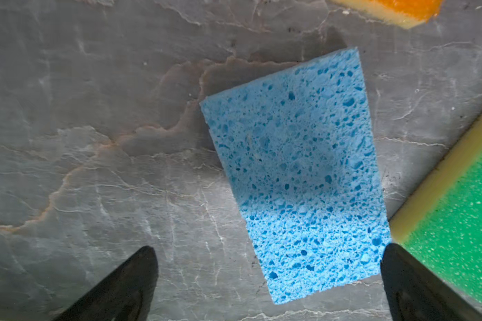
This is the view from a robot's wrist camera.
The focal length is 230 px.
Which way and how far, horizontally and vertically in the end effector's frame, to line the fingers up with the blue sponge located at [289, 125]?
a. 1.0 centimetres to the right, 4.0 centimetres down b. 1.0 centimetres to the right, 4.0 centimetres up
b

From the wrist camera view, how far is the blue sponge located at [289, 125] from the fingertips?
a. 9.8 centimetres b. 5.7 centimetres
b

